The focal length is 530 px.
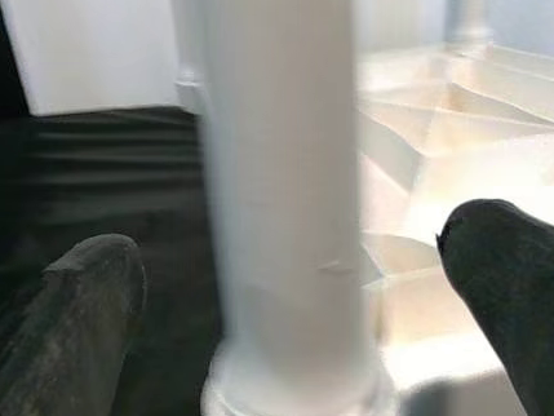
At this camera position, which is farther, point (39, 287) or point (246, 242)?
point (246, 242)

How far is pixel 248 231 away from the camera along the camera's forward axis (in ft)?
0.411

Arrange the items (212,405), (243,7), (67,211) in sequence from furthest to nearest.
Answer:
(67,211), (212,405), (243,7)

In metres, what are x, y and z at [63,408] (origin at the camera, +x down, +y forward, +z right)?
(0.025, 0.066, -0.027)

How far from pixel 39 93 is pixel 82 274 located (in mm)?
655

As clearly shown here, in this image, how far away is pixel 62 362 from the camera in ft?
0.215

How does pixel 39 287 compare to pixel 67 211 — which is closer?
pixel 39 287

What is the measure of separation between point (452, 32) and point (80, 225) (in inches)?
17.11

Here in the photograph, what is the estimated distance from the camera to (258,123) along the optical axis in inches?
4.47

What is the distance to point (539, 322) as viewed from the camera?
0.253ft

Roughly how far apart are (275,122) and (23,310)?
0.212 feet

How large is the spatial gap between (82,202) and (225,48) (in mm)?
330

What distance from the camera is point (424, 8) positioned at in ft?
2.116

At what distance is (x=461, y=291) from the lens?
10.1cm

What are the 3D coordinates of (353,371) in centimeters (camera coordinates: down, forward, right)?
(4.4, 14.4, 2.0)

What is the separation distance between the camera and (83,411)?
7.2 centimetres

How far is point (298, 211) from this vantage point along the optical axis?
0.397 feet

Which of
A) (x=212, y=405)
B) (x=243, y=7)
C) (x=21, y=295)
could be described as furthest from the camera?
(x=212, y=405)

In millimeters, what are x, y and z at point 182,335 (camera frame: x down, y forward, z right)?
(59, 246, -44)

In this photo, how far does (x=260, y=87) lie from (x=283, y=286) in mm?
48

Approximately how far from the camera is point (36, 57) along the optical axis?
2.080 ft

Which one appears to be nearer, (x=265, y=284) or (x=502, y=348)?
(x=502, y=348)

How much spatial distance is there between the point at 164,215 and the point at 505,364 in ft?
1.012
